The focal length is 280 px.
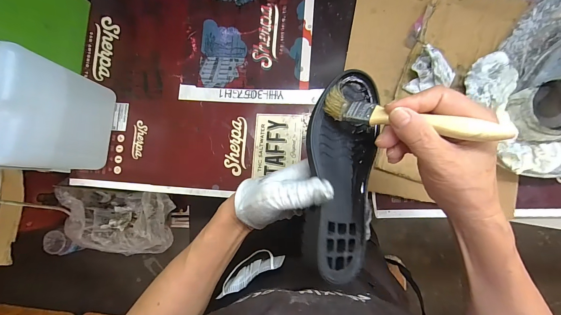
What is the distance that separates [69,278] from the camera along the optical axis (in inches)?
54.19

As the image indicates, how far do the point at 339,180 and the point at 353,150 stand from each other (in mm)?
39

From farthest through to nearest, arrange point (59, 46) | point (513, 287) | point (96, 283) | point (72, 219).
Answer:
point (96, 283) → point (72, 219) → point (59, 46) → point (513, 287)

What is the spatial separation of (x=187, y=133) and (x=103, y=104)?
4.99 inches

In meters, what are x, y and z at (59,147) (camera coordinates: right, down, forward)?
(-0.276, -0.012, 0.346)

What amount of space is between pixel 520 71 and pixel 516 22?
6.9 cm

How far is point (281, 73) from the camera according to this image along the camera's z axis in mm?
429

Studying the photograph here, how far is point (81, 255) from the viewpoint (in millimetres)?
1380

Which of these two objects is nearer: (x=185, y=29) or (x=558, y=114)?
(x=558, y=114)

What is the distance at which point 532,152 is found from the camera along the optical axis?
361 millimetres

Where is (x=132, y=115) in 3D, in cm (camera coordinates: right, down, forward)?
(-23.7, -6.7, 44.4)

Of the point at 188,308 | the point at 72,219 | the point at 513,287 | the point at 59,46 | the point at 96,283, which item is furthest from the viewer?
the point at 96,283

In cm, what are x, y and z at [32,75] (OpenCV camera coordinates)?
(-27.1, -9.0, 30.2)

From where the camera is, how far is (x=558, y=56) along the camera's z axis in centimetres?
34.2

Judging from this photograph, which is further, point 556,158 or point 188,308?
point 556,158

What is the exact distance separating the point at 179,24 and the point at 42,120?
0.811 feet

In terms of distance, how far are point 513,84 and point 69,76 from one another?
1.901 ft

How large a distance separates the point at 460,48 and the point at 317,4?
219 mm

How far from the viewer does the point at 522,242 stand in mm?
1138

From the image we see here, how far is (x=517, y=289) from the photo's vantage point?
0.241 m

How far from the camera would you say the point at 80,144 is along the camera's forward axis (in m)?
0.381

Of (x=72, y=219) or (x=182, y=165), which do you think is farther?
(x=72, y=219)

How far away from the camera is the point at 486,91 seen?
369 mm
